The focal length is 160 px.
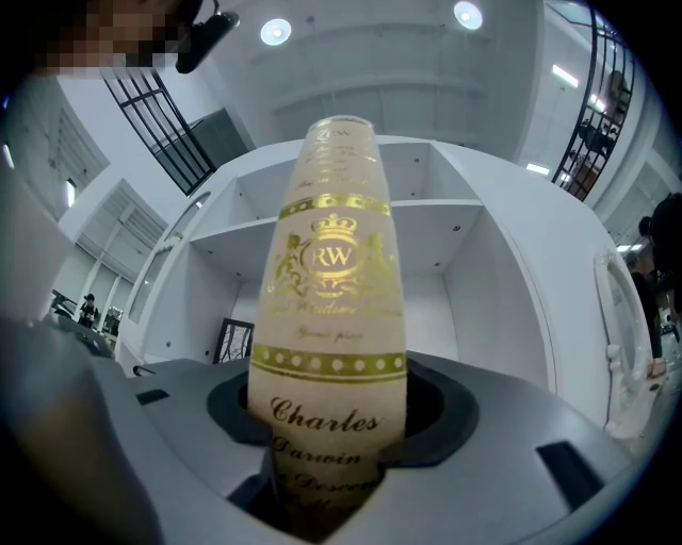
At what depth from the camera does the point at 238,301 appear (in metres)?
0.51

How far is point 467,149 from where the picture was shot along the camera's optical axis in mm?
850

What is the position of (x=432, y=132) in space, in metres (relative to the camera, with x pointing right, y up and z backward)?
(2.115, 3.158, -2.718)

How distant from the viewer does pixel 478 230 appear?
9.22 inches

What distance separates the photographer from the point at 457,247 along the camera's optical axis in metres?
0.31

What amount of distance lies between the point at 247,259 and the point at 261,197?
0.32m

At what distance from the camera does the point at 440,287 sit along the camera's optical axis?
0.39m

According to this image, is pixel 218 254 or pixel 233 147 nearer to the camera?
pixel 218 254

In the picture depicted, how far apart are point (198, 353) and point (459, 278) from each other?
703 mm

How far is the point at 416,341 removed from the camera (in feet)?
1.13

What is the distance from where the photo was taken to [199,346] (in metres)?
0.34

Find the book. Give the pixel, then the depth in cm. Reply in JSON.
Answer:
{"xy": [335, 286], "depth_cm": 5.2}

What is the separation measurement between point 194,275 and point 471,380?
1.833ft

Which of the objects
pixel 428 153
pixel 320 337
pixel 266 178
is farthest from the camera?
pixel 266 178

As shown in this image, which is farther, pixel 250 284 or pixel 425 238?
pixel 250 284

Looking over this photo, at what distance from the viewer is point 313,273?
2.10 inches

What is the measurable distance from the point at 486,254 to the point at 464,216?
7.8cm

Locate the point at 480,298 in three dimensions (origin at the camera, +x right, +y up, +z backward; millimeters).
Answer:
(258, -53, -240)
